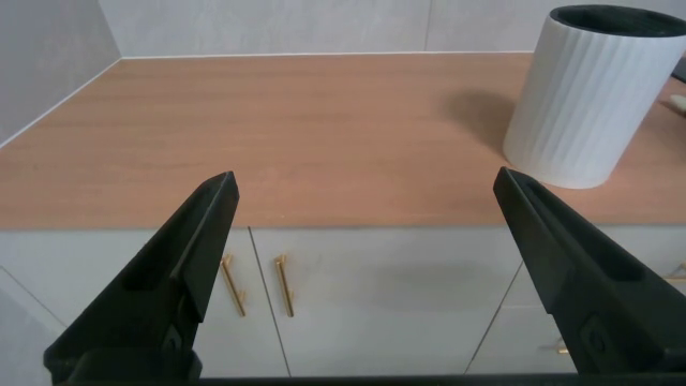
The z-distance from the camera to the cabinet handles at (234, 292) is 520mm.
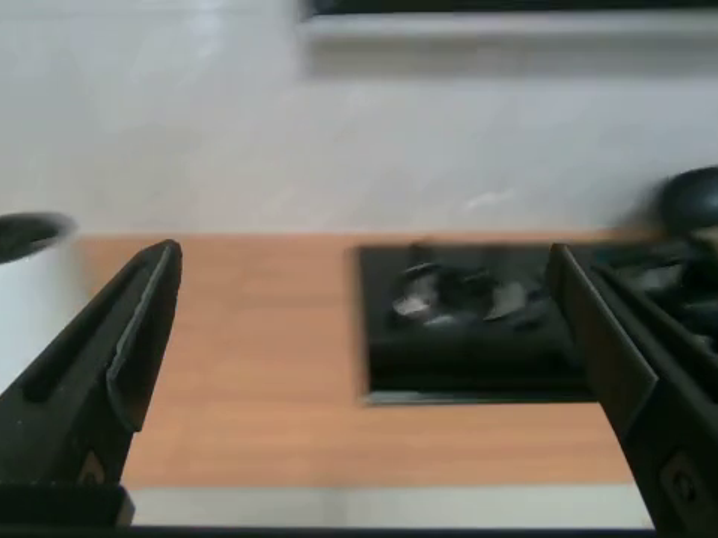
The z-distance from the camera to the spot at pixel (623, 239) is 909mm.
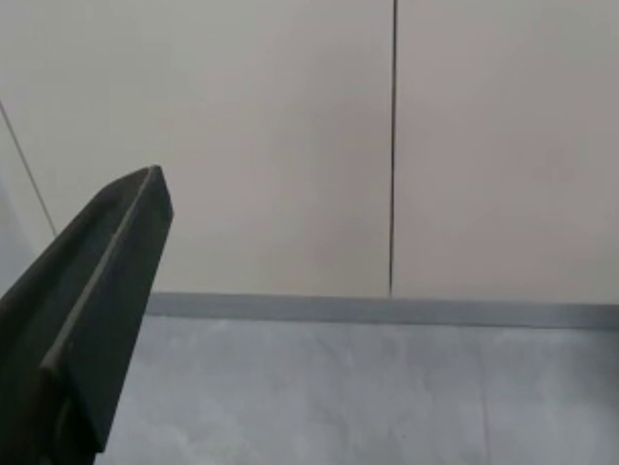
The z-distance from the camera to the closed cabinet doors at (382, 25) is 581mm.
